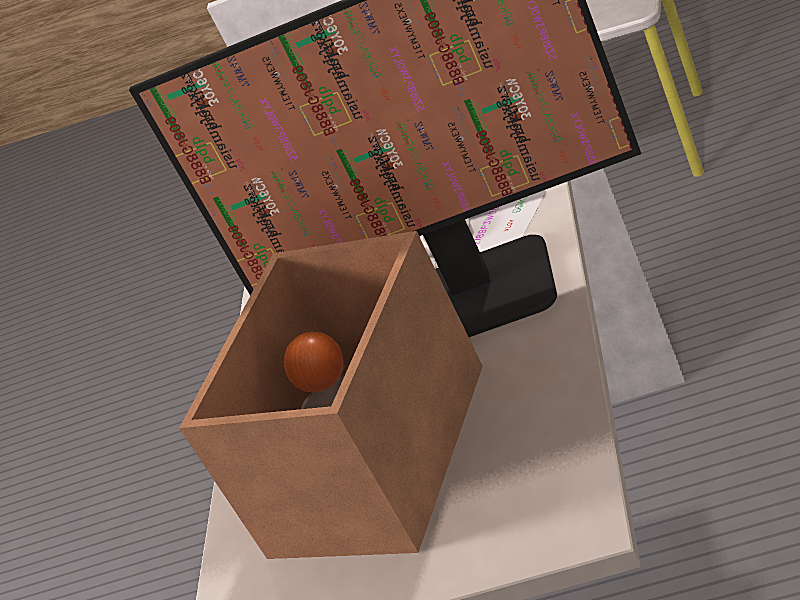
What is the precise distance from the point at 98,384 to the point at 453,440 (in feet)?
7.800

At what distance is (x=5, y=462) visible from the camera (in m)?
3.771

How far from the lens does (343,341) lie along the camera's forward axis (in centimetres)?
180.9

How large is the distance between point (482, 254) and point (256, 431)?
557mm

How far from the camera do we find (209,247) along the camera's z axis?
4238mm

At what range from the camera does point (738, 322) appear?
119.92 inches

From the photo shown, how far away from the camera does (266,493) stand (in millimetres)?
1579

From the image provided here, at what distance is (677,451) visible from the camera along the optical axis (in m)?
2.823

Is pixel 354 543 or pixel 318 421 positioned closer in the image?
pixel 318 421

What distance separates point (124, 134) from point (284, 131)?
139.02 inches

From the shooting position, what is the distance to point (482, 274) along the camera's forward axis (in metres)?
1.891

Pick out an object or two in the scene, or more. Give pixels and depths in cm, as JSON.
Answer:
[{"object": "monitor", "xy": [396, 134], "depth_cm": 175.3}]

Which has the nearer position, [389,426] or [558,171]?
[389,426]

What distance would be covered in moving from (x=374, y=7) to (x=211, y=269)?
2.542 meters

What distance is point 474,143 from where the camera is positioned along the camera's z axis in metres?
1.764

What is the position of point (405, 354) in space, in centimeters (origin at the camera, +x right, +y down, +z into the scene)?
(0.6, 6.1, 160.1)

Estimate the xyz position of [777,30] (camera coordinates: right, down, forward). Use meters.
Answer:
(1.037, -0.741, 3.906)

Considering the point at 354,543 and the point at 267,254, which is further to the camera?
the point at 267,254
